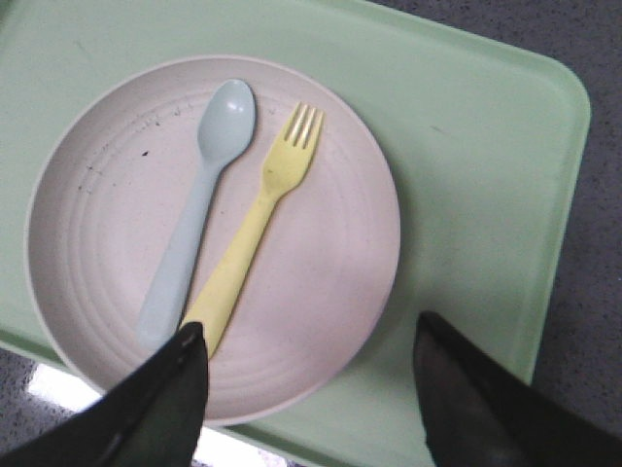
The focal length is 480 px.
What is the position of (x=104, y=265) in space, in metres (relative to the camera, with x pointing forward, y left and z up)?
(0.269, 0.114, -0.024)

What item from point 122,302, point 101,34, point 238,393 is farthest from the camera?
point 101,34

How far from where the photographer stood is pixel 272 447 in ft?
0.81

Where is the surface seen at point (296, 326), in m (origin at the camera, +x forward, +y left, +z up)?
(0.262, 0.006, -0.057)

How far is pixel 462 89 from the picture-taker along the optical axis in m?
0.30

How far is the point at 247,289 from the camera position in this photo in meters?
0.27

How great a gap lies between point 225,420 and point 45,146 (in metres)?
0.20

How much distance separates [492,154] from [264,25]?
0.16 m

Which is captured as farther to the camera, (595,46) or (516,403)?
(595,46)

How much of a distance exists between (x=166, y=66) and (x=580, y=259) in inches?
10.47

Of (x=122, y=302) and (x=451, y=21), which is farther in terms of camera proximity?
(x=451, y=21)

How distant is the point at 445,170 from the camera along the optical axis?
0.950 feet

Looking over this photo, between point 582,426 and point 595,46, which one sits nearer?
point 582,426

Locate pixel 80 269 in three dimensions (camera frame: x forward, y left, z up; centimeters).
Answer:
(26.4, 12.5, -2.6)

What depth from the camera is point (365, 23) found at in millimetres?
311

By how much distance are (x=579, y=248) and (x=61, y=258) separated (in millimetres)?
293

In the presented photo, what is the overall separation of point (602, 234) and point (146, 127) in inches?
11.00

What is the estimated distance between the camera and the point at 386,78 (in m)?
0.30

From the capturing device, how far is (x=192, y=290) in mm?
268

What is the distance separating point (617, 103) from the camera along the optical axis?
0.994 ft

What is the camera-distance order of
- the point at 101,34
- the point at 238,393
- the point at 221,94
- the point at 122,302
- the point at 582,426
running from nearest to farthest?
the point at 582,426
the point at 238,393
the point at 122,302
the point at 221,94
the point at 101,34

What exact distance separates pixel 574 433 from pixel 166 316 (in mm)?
224

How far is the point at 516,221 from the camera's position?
0.28m
